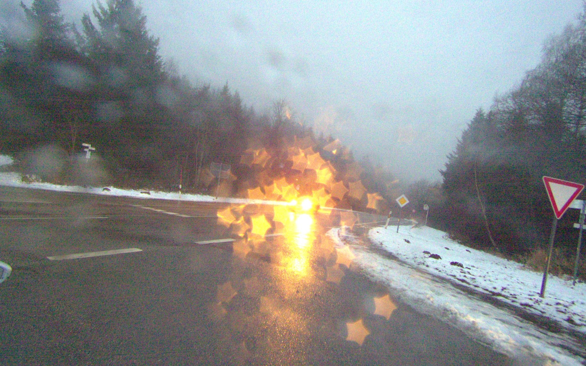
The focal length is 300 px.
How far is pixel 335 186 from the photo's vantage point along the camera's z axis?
71.9 m

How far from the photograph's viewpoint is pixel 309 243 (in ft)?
32.2

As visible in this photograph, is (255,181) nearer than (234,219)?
No

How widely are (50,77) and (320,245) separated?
32703mm

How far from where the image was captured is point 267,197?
45.4m

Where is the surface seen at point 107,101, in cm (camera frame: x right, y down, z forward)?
(-1866, -864, 3016)

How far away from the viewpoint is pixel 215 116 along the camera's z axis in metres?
30.8

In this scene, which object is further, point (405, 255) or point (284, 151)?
point (284, 151)

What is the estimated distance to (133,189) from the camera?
23940 millimetres

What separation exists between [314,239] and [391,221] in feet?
29.2

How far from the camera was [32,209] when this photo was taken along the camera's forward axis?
8752 mm

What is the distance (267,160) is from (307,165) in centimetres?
822

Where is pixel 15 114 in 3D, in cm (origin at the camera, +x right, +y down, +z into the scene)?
(-2523, -665, 2727)

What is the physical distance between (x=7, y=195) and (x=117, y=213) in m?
4.38

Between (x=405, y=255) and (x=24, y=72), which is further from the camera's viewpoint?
(x=24, y=72)

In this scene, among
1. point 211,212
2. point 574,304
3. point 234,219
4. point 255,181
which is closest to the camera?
point 574,304

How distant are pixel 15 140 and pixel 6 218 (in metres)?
28.1

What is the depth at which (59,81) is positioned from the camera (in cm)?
3182

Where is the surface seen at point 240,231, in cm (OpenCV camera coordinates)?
(-185, 133, 1026)

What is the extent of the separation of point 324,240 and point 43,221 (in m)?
8.21

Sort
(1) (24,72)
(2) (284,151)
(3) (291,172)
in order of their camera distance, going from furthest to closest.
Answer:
(3) (291,172) → (2) (284,151) → (1) (24,72)

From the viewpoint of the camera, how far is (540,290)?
24.9ft

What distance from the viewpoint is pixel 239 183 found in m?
48.9
